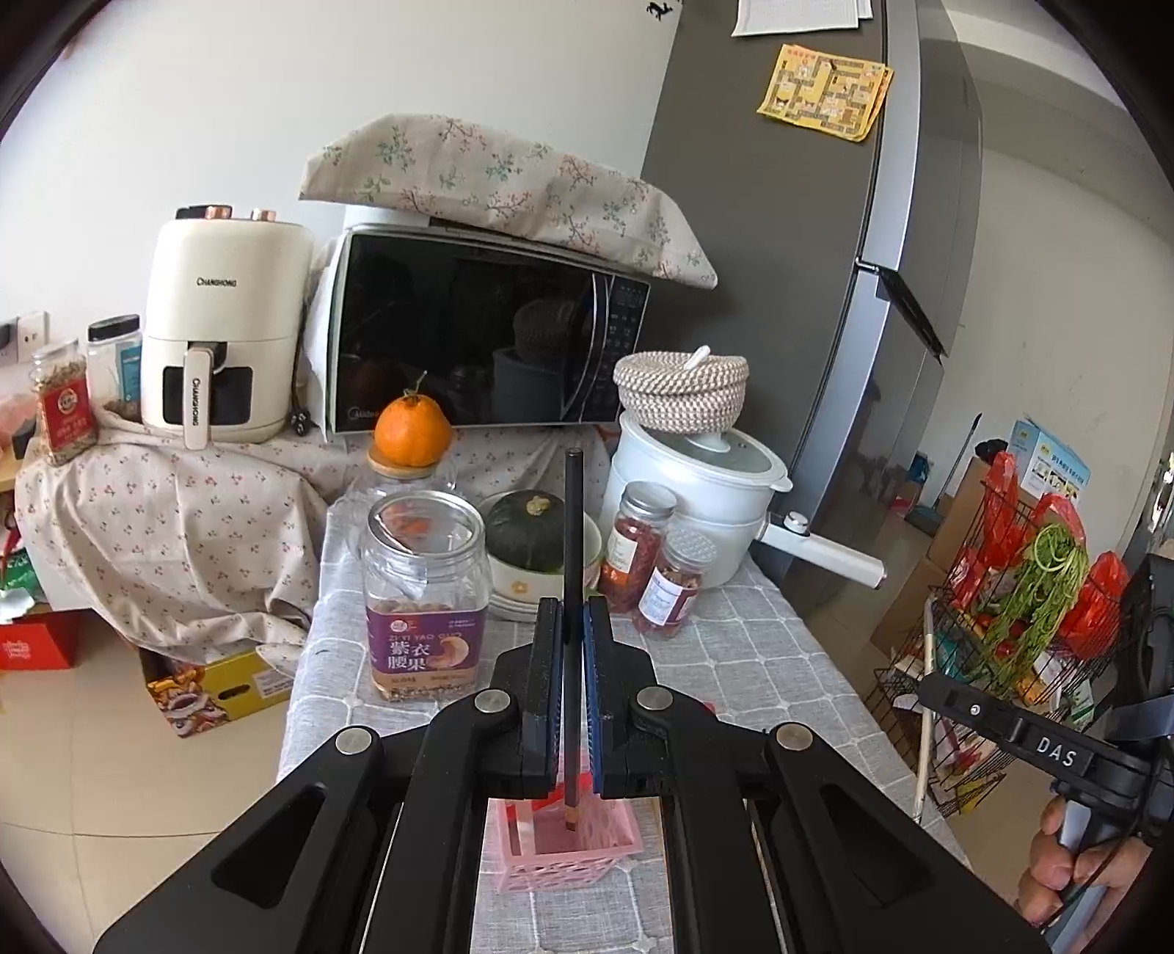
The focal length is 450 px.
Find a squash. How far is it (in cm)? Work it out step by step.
Location: (523, 525)
Endpoints: (523, 569), (525, 490)
Size in pixels = sqrt((525 - 523)^2 + (569 - 490)^2) = 79 px
Real size: about 8.6 cm
Distance = focal length * real size / size in pixels = 450 * 8.6 / 79 = 49.0 cm
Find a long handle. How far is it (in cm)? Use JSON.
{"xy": [197, 359], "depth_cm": 34.1}
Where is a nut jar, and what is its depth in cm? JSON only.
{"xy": [425, 564], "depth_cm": 28.8}
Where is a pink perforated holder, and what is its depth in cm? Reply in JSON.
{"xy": [544, 856], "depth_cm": 17.7}
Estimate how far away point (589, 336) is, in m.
0.64
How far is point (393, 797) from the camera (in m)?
0.06
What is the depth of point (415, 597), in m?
0.29
